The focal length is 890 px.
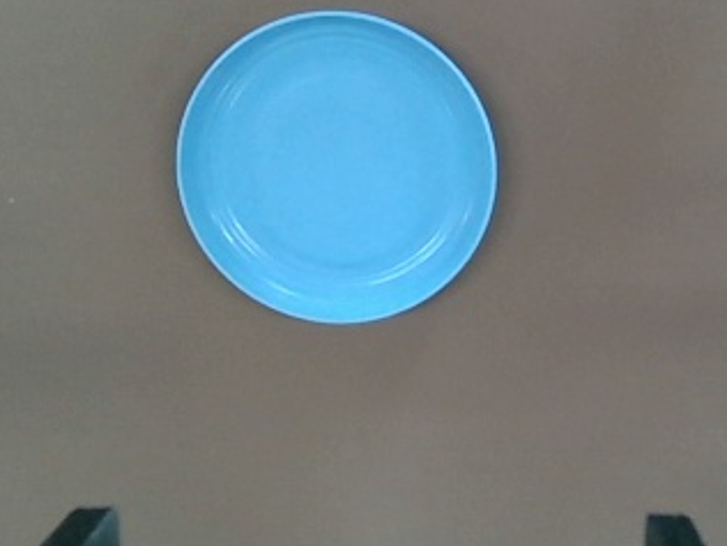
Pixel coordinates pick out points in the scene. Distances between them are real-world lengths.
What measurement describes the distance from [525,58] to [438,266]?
14.4cm

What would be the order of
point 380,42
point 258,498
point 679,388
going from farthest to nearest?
point 258,498 → point 679,388 → point 380,42

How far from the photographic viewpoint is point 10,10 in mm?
564

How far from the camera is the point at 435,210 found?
57.3cm

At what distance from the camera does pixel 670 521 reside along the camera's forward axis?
0.14 metres

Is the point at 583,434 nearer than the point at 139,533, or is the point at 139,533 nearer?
the point at 583,434

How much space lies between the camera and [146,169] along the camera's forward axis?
1.933ft

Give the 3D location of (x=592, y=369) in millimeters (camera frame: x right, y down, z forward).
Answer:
(158, 66, 608)

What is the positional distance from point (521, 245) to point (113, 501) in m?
0.35

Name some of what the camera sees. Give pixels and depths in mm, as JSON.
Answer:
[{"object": "blue plate", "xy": [337, 167], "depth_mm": 570}]

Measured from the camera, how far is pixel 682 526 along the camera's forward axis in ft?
0.46

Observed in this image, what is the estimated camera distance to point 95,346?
63.3 cm

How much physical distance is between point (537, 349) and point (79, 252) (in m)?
0.31

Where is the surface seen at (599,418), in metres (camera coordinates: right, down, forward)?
(0.166, 0.101, 0.620)

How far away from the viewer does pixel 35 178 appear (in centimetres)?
59.7

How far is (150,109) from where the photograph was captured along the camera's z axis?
1.889ft

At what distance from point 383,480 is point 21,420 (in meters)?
0.26

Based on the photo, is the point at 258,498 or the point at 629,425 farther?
the point at 258,498
